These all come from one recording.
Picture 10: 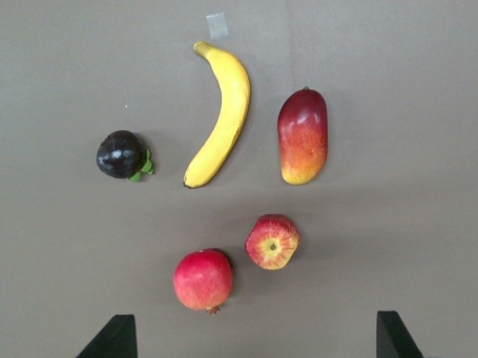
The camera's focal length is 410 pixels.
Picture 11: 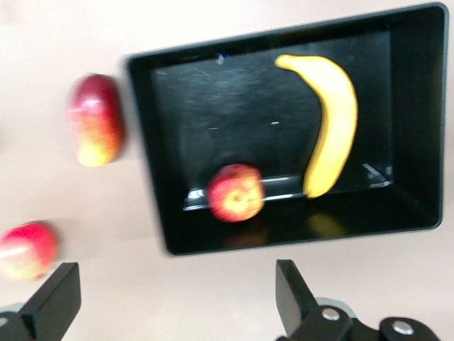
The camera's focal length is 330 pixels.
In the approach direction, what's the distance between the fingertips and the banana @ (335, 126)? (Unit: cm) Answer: 24.9cm.
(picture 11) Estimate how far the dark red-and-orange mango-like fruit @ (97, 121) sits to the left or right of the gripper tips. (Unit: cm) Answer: Left by 11.6cm.
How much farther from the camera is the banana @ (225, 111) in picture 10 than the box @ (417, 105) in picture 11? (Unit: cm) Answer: 13.6cm.
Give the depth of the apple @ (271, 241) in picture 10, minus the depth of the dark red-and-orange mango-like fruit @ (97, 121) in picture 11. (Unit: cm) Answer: 11.0cm.
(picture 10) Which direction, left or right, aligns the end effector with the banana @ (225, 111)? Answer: Left.
